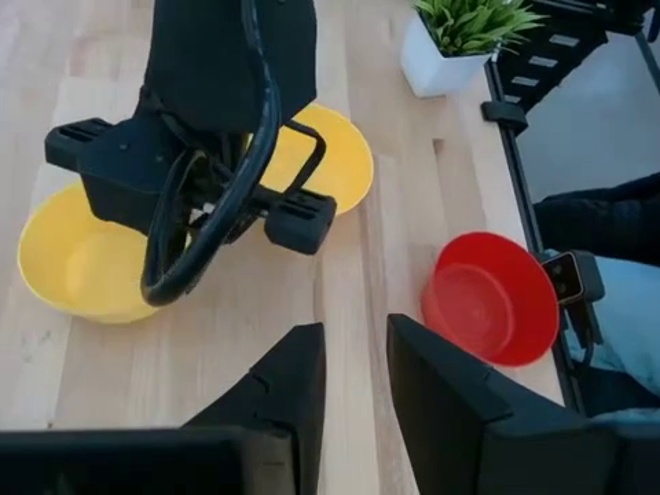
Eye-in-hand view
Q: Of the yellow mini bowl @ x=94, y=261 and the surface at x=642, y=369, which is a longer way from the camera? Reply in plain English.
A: Looks like the surface at x=642, y=369.
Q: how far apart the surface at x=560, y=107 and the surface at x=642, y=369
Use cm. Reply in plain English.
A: 154.8 cm
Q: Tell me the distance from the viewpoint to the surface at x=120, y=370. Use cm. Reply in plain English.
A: Looks like 31.6 cm.
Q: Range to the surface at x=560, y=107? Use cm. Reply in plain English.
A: Approximately 199.2 cm.
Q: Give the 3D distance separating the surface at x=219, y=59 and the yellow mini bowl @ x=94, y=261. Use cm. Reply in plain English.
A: Close to 23.9 cm.
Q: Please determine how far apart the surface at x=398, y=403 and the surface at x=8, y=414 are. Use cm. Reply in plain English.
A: approx 30.9 cm
